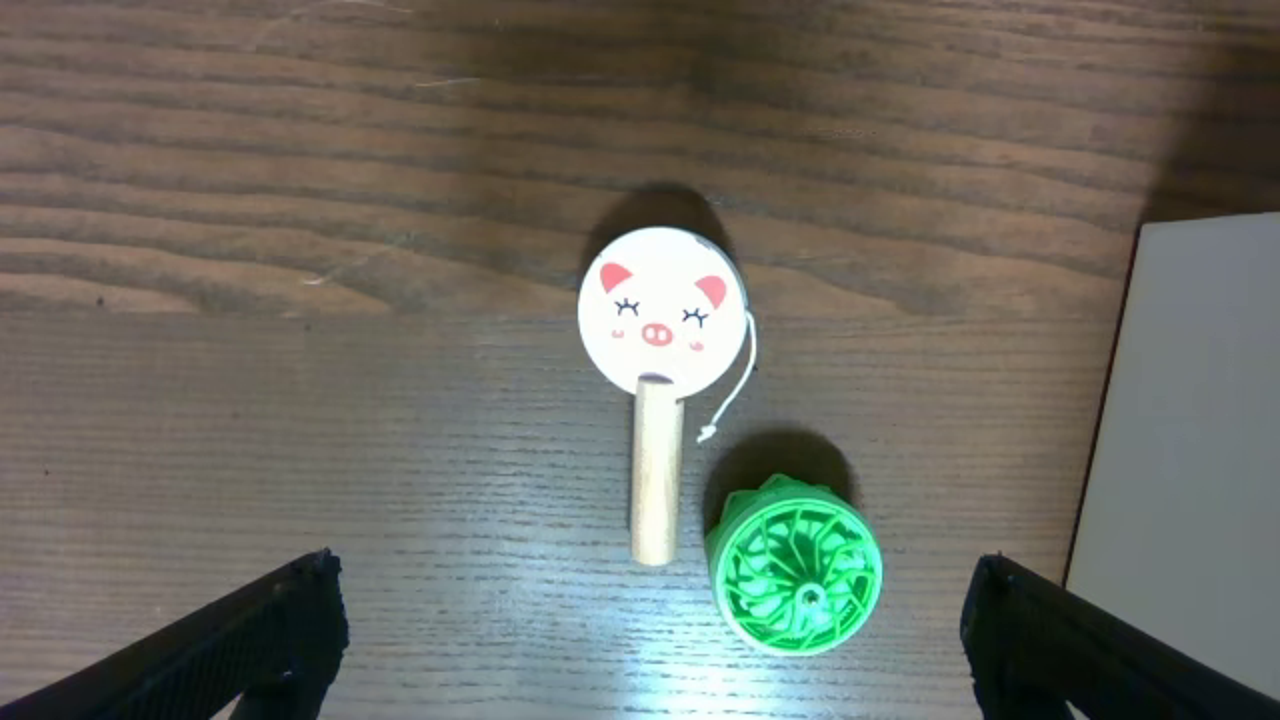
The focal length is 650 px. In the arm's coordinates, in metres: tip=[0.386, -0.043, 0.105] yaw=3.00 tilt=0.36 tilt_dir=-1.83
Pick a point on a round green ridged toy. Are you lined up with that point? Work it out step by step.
Round green ridged toy: at (793, 551)
Where the gripper would land: (624, 429)
Offset right in the picture ≈ 0.049 m
Offset up in the picture ≈ -0.031 m
Picture right, in the arm's axes = (cos(yaw), sin(yaw)) = (cos(3.00), sin(3.00)) = (-0.990, 0.141)
Picture up, in the arm's axes = (-sin(yaw), cos(yaw)) = (-0.141, -0.990)
Move = offset right × picture right + offset up × picture up = 0.049 × (-0.990, 0.141) + (-0.031) × (-0.141, -0.990) = (-0.044, 0.038) m
New position = tip + move = (0.386, -0.043) + (-0.044, 0.038) = (0.342, -0.005) m
Distance to move = √((-0.044)² + 0.038²) = 0.058 m
Lined up (within 0.02 m)? 0.058 ≥ 0.02, so no
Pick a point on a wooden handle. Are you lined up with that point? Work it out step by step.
Wooden handle: at (661, 409)
Where the gripper would land: (624, 429)
Offset right in the picture ≈ 0.010 m
Offset up in the picture ≈ 0.009 m
Picture right, in the arm's axes = (cos(yaw), sin(yaw)) = (cos(3.00), sin(3.00)) = (-0.990, 0.141)
Picture up, in the arm's axes = (-sin(yaw), cos(yaw)) = (-0.141, -0.990)
Move = offset right × picture right + offset up × picture up = 0.010 × (-0.990, 0.141) + 0.009 × (-0.141, -0.990) = (-0.011, -0.007) m
New position = tip + move = (0.386, -0.043) + (-0.011, -0.007) = (0.375, -0.050) m
Distance to move = √((-0.011)² + (-0.007)²) = 0.013 m
Lined up (within 0.02 m)? 0.013 < 0.02, so yes
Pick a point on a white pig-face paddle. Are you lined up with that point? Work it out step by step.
White pig-face paddle: at (665, 319)
Where the gripper would land: (624, 429)
Offset right in the picture ≈ 0.011 m
Offset up in the picture ≈ 0.036 m
Picture right, in the arm's axes = (cos(yaw), sin(yaw)) = (cos(3.00), sin(3.00)) = (-0.990, 0.141)
Picture up, in the arm's axes = (-sin(yaw), cos(yaw)) = (-0.141, -0.990)
Move = offset right × picture right + offset up × picture up = 0.011 × (-0.990, 0.141) + 0.036 × (-0.141, -0.990) = (-0.016, -0.034) m
New position = tip + move = (0.386, -0.043) + (-0.016, -0.034) = (0.370, -0.077) m
Distance to move = √((-0.016)² + (-0.034)²) = 0.038 m
Lined up (within 0.02 m)? 0.038 ≥ 0.02, so no
